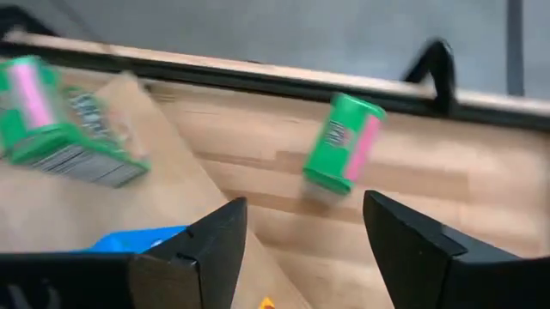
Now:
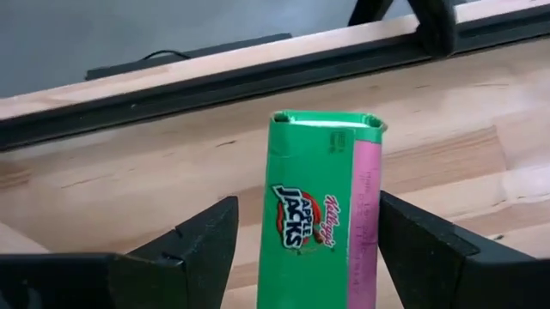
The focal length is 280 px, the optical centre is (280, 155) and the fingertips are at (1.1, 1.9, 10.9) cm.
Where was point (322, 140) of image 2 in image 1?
[356, 108]
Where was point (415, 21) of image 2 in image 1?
[434, 92]
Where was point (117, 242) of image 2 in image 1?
[207, 153]
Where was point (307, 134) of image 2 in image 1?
[351, 104]
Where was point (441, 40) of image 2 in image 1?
[443, 105]
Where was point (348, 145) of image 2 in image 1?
[366, 114]
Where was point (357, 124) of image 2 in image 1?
[373, 108]
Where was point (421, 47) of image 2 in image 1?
[431, 107]
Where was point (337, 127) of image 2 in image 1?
[364, 106]
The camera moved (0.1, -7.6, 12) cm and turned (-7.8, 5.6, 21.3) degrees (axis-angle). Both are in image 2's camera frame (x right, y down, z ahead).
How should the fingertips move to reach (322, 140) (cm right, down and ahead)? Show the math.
In image 1: (356, 108)
Lens distortion: small
Without the rotation = (356, 108) rotated by (7.8, -5.6, -21.3) degrees = (301, 49)
Disparity in y = 49 − 140 = -91 px
Pixels from centre = 49 − 155 = -106 px
Depth = (focal length × move down − pixels from centre × move ahead) ÷ disparity = (280 × (-7.6) − (-106) × 12) ÷ (-91) = (-2128 − (-1272)) ÷ (-91) = -856 ÷ (-91) = 9.4 cm
Right of the camera = (x − centre x) × depth ÷ focal length = (322 − 280) × 9.4 ÷ 280 = 1.4 cm
Down from the camera = (y − centre y) × depth ÷ focal length = (140 − 155) × 9.4 ÷ 280 = -0.5 cm
Offset = (right, down, depth) − fingertips = (1.4, -0.5, 9.4) − (1.1, 1.9, 10.9) = (0.3, -2.4, -1.5) cm
Is that point where the fingertips would close? no
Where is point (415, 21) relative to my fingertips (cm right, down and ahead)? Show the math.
In image 1: (434, 92)
Lens distortion: small
Without the rotation = (434, 92) rotated by (7.8, -5.6, -21.3) degrees = (368, 7)
Disparity in x = 368 − 415 = -47 px
Pixels from centre = 368 − 280 = 88 px
Depth = (focal length × move right − pixels from centre × move ahead) ÷ disparity = (280 × 0.1 − 88 × 12) ÷ (-47) = (28 − 1056) ÷ (-47) = -1028 ÷ (-47) = 21.9 cm
Right of the camera ≈ 10.7 cm
Down from the camera ≈ -10.6 cm
Offset = (right, down, depth) − fingertips = (10.7, -10.6, 21.9) − (1.1, 1.9, 10.9) = (9.6, -12.5, 11.0) cm
Is that point where the fingertips would close? no
